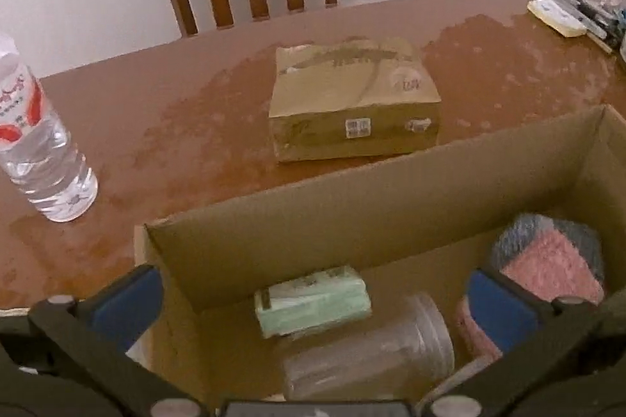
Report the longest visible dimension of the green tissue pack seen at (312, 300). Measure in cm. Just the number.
6.3
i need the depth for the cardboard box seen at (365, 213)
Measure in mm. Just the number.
262
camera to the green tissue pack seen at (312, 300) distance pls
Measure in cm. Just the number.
25.7
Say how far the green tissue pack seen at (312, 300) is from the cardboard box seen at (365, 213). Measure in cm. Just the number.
5.7
